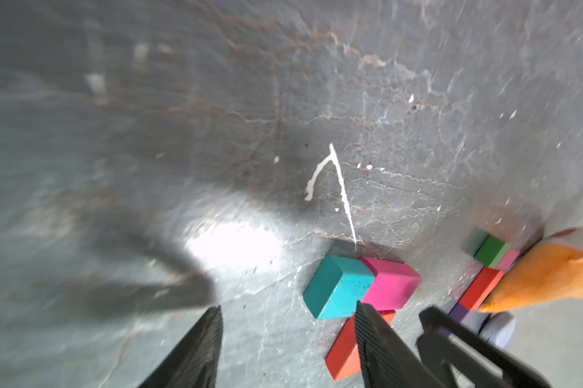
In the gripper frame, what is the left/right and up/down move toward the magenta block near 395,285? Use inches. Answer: 2.6 inches right, 1.0 inches down
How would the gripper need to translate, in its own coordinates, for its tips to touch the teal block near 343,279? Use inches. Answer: 1.0 inches right, 0.1 inches up, 0.8 inches forward
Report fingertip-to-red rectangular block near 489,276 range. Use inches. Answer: 12.1 inches
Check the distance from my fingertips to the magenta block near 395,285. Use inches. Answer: 3.2 inches
